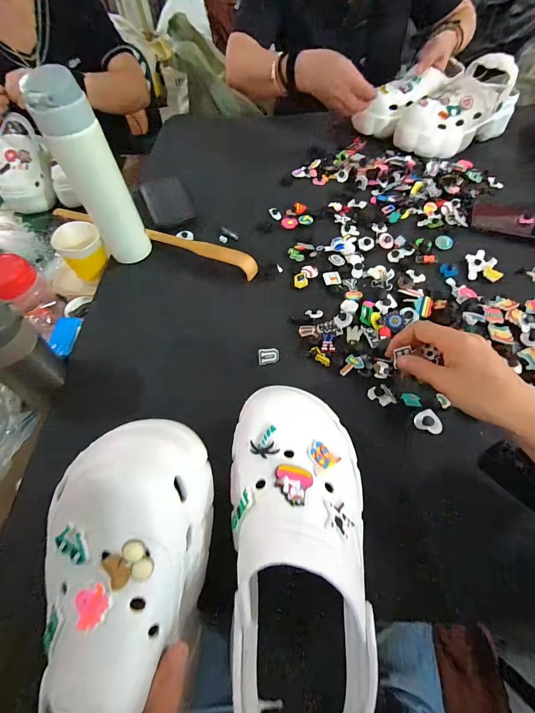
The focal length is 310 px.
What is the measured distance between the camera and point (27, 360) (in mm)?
342

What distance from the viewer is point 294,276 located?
0.470m

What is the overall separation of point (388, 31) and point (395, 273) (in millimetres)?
728

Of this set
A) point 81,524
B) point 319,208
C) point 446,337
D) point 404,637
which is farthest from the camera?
point 319,208

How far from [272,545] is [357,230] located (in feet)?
1.597

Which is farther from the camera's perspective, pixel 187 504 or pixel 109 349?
pixel 109 349

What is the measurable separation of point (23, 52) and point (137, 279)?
826 mm

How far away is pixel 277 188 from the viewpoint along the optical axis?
0.605 metres

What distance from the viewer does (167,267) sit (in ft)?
1.591

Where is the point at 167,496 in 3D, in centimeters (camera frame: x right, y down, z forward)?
(-6.6, 9.2, 20.4)

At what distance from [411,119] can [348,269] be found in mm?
381

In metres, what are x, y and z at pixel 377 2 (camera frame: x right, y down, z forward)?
(0.251, -0.804, 0.709)

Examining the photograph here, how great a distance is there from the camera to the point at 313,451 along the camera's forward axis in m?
0.251

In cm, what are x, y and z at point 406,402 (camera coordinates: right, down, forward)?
(16.2, 5.3, 36.3)

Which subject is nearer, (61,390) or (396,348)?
(396,348)

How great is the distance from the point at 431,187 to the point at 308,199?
22.5 centimetres

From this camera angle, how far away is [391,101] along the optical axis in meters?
0.646

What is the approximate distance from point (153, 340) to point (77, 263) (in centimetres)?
20.7

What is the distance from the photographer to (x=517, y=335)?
1.343 ft

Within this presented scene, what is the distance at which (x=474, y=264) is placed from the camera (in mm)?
477

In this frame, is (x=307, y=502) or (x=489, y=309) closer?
(x=307, y=502)

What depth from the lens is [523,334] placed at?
0.410m

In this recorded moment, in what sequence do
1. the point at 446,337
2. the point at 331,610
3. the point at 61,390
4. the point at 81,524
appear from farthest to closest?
the point at 61,390 > the point at 446,337 > the point at 331,610 > the point at 81,524
